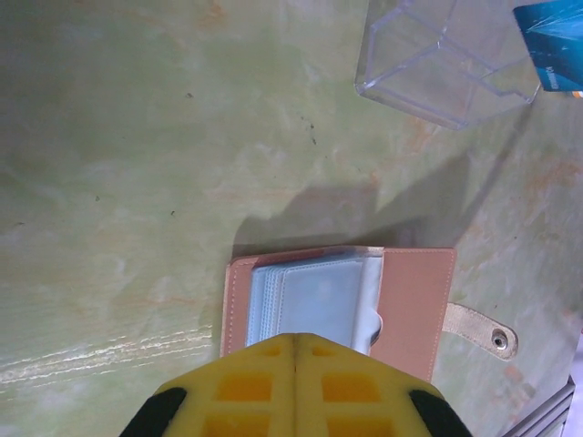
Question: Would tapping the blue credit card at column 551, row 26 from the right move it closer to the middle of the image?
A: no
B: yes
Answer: B

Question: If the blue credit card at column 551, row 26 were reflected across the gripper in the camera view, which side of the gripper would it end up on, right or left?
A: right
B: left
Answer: B

